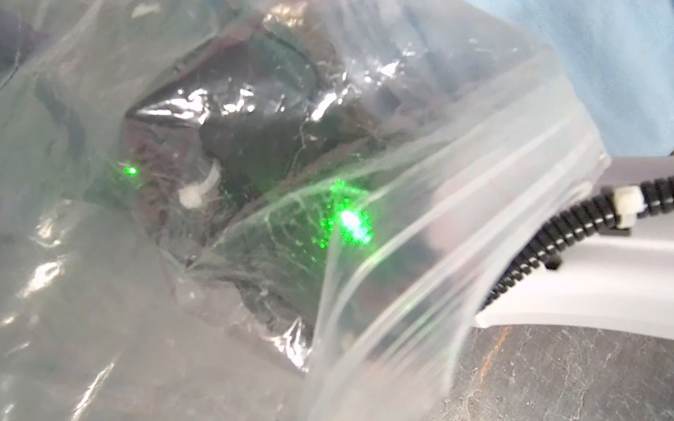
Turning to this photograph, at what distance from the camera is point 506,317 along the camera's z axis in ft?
0.52

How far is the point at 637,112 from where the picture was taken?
1.188ft

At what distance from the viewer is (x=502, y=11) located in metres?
0.36

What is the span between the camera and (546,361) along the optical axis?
0.39 meters

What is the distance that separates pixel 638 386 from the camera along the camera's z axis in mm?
412

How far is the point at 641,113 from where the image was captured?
1.191 ft

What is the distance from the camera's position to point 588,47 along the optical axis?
14.41 inches

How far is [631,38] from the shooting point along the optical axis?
1.209ft

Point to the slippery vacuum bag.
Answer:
(61, 284)
